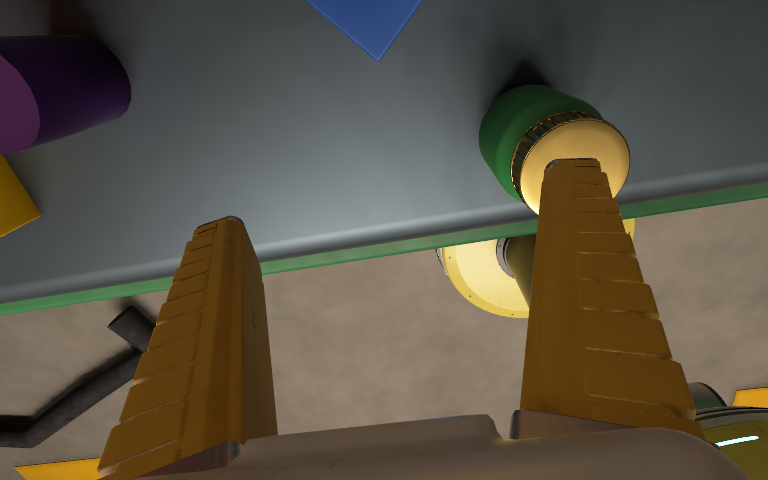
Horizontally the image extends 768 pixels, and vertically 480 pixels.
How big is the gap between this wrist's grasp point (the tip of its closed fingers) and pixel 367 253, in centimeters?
25.4

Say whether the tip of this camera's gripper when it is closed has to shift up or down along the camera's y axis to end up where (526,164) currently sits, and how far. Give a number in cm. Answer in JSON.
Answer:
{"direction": "up", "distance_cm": 2.9}

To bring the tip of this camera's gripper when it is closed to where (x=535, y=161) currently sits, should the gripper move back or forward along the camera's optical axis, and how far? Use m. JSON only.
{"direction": "forward", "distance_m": 0.029}

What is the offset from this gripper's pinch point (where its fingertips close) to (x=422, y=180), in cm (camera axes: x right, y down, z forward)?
(2.5, -3.5, 12.9)

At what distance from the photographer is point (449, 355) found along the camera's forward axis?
146.8cm

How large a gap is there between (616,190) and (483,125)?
0.096 meters

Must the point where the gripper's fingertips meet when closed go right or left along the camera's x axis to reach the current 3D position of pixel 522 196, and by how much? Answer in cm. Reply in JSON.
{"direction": "right", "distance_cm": 6.8}

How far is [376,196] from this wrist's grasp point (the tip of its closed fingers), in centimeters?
13.9

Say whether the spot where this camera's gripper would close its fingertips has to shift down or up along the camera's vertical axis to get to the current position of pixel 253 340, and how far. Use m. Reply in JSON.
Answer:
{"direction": "down", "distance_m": 0.036}

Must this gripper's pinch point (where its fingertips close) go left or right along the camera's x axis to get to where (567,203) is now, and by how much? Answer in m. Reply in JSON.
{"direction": "right", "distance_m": 0.051}

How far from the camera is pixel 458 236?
1.340 feet

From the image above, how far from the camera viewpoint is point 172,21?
25.2 cm

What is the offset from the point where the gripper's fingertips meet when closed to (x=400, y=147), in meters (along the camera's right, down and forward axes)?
(0.008, -0.057, 0.118)

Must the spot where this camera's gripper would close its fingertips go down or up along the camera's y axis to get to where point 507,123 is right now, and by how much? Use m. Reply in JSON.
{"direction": "up", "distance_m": 0.056}

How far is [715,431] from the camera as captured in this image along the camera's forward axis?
1.120ft

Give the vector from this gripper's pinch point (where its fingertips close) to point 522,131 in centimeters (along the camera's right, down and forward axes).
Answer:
(7.1, -4.9, 4.6)

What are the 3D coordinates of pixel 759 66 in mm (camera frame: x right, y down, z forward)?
(241, -111, 256)

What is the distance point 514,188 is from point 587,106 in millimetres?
56

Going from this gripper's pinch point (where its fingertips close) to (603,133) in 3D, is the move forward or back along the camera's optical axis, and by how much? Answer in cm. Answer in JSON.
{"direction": "forward", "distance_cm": 2.2}
